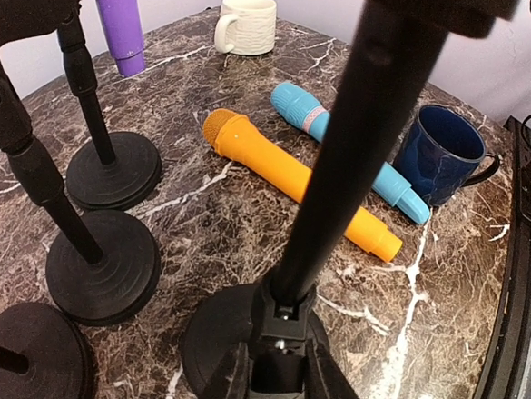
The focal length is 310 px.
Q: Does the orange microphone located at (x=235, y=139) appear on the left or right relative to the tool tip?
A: The answer is left.
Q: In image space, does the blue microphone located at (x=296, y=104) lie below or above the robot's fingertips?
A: In the shot, the blue microphone located at (x=296, y=104) is above the robot's fingertips.
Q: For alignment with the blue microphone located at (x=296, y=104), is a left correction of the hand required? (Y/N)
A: N
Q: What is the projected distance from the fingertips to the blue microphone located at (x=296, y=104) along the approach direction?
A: Estimated 30.3 centimetres.
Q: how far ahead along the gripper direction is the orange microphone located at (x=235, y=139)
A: Something like 23.7 centimetres.
